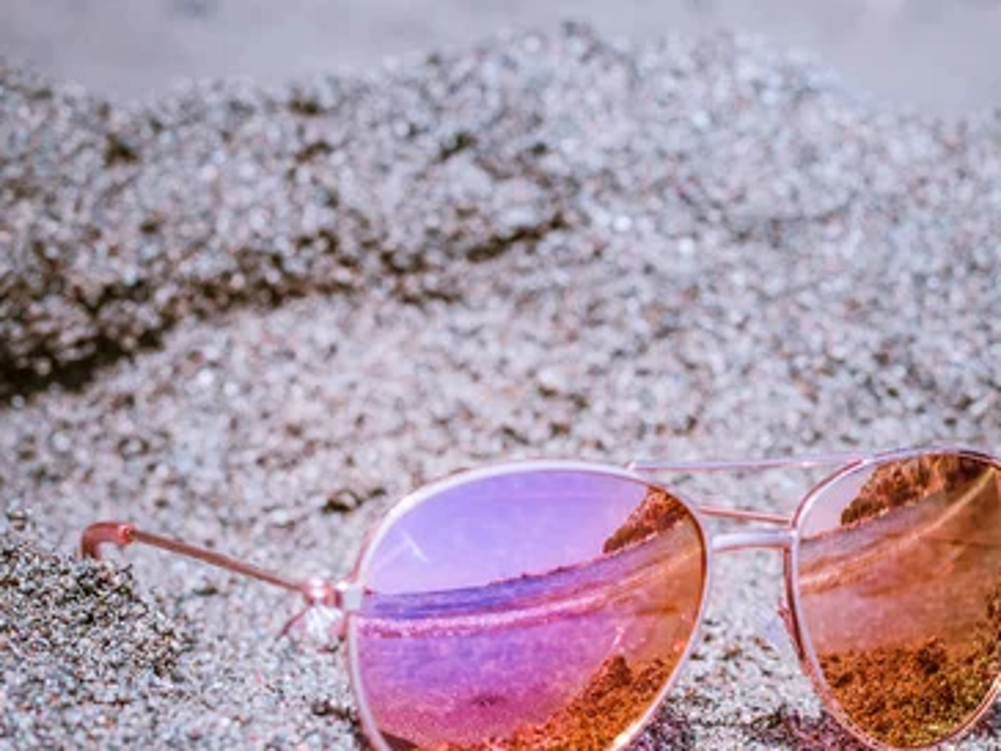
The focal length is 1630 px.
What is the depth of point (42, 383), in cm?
32.5
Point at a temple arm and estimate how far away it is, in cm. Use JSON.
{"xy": [188, 551], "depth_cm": 24.7}
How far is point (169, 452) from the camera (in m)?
0.32
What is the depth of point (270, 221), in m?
0.33
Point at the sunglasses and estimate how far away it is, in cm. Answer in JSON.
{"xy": [625, 590], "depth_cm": 25.7}
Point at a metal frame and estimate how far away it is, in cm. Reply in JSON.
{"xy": [716, 546], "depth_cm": 26.2}
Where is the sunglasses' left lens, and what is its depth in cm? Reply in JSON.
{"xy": [523, 623], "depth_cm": 25.0}
